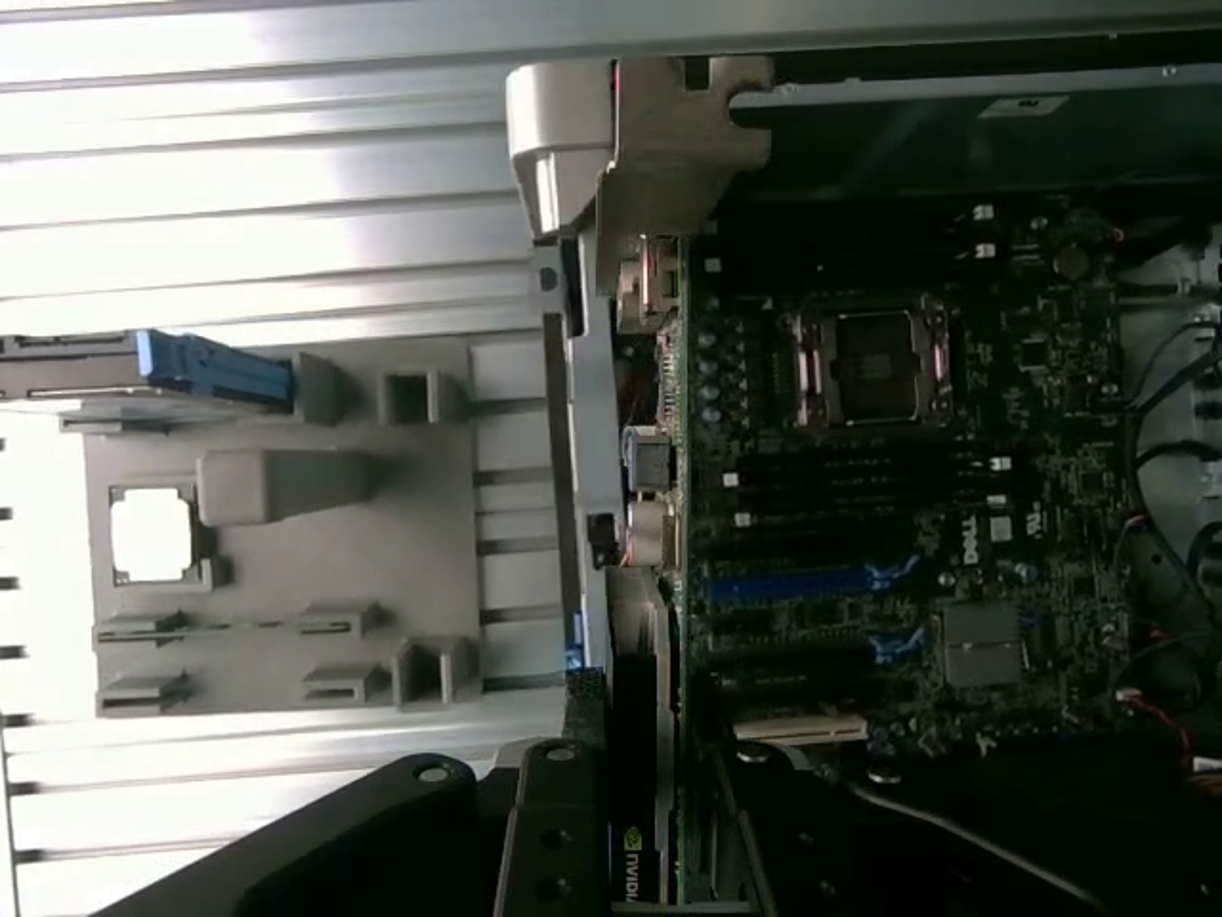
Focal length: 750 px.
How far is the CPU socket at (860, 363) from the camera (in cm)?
41.7
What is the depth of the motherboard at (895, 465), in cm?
41.8
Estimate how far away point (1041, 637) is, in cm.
42.0
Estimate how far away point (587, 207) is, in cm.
26.7
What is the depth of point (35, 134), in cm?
42.9
